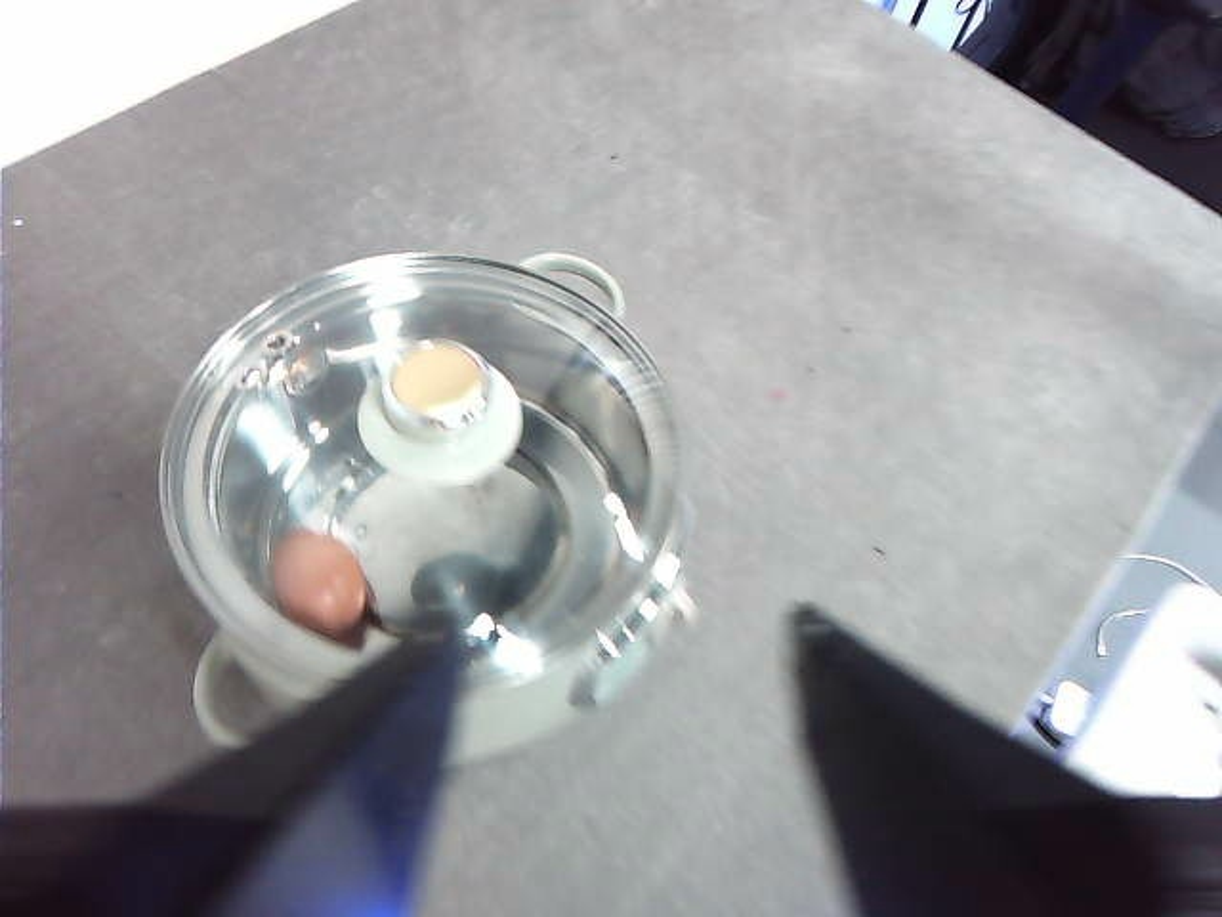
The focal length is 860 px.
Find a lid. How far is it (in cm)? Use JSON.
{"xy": [443, 415], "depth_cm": 35.8}
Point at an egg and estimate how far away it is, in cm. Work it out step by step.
Position in the image: (319, 587)
Edges: (272, 572), (368, 596)
Apparent span = √((368 − 272)² + (596 − 572)²) = 99 px
Real span ≈ 4.8 cm
Depth = focal length × real span / apparent span = 860 × 4.8 / 99 = 41.7 cm
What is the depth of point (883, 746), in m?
0.096
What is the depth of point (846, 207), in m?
0.727
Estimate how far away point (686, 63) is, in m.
0.796
